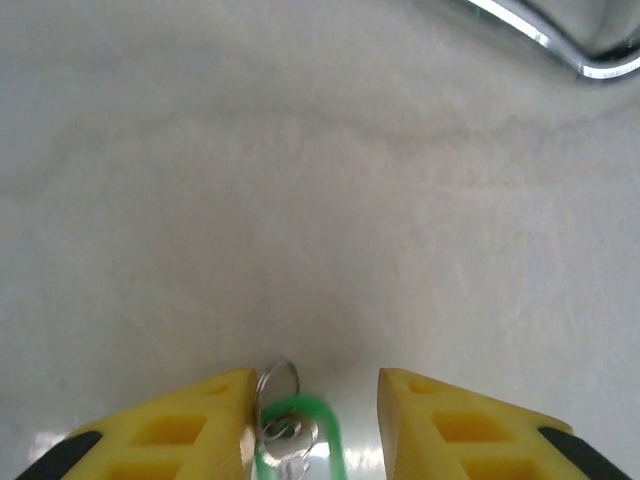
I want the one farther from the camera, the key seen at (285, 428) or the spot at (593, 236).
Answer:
spot at (593, 236)
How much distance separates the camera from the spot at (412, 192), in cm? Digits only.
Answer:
10.3
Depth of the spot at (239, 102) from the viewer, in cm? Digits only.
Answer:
8.9
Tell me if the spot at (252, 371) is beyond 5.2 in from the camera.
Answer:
No
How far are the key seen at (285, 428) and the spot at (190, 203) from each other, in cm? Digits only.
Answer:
5.9
